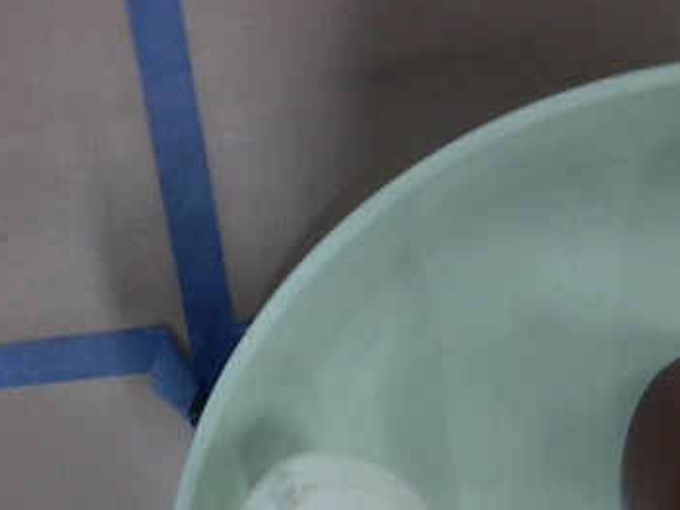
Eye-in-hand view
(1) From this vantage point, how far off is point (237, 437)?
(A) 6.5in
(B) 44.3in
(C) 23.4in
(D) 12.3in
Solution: A
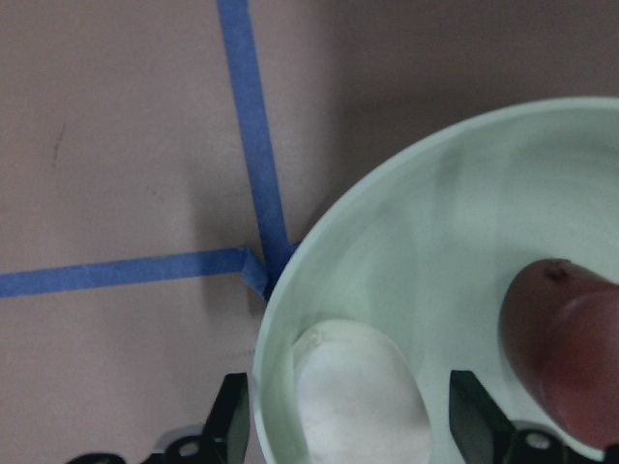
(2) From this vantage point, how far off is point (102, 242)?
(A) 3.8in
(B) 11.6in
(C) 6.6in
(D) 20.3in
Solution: C
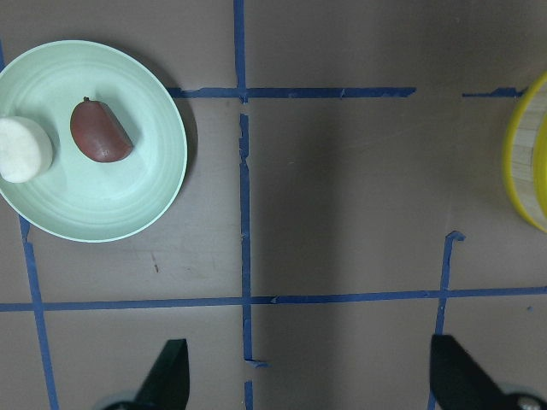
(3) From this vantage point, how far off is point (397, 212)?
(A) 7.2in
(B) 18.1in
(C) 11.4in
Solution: B
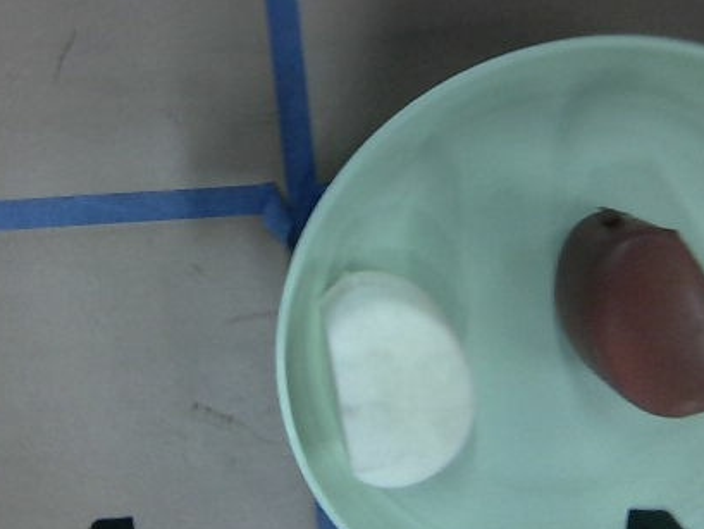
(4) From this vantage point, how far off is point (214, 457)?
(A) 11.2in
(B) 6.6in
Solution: A
